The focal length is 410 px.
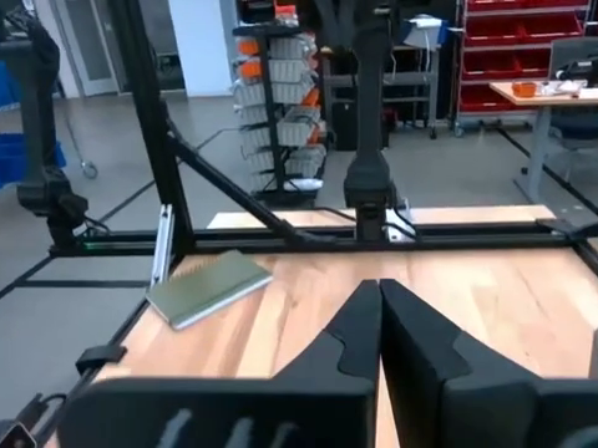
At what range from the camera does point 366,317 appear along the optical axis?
0.08 m

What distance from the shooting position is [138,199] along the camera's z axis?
3.45m

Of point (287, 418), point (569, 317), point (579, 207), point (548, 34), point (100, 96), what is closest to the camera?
point (287, 418)

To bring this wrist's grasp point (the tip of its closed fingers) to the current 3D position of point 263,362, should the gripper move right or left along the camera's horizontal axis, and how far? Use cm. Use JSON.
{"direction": "left", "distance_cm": 6.6}

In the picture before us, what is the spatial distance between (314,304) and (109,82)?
640.5cm

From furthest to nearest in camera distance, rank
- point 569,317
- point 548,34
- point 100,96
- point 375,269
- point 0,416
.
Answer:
point 100,96 → point 548,34 → point 0,416 → point 375,269 → point 569,317

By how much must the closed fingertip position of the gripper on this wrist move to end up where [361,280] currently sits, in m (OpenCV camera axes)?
(0.086, 0.076, 0.558)

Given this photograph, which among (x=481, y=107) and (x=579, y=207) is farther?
(x=481, y=107)

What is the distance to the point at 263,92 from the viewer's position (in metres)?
2.67

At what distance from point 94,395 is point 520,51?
185.68 inches

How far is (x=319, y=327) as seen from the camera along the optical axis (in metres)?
0.57

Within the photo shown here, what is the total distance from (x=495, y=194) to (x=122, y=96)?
572.7cm

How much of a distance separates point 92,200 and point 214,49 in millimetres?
3118

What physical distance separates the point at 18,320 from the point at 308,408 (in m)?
2.56

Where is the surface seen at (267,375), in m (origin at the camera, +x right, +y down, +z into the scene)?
(-0.038, 0.190, 0.507)

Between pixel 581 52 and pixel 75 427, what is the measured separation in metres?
3.09

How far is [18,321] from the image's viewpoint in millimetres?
2118

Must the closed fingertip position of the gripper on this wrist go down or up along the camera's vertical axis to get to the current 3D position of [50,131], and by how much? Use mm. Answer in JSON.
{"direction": "up", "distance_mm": 187}

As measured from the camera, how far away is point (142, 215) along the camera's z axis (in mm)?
3156

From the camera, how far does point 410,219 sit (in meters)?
0.78

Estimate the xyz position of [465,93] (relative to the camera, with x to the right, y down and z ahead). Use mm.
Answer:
(1765, -1380, 4108)

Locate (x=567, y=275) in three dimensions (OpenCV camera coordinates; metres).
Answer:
(0.435, 0.084, 0.609)

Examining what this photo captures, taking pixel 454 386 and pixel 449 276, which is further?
pixel 449 276

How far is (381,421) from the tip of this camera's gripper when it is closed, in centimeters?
38.1

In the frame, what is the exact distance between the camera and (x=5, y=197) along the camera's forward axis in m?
3.79

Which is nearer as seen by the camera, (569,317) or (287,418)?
(287,418)

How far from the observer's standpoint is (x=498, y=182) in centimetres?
308.0
